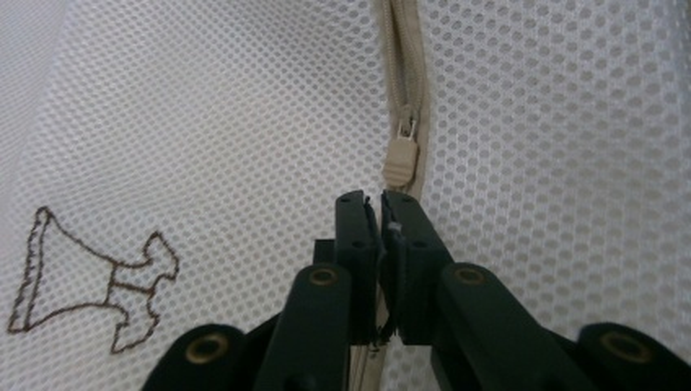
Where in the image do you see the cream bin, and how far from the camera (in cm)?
This image doesn't seem to have a cream bin in it.
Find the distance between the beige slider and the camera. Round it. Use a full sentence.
The distance from the camera to the beige slider is 11cm.
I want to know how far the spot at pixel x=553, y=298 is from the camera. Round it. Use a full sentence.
The depth at the spot at pixel x=553, y=298 is 9cm.
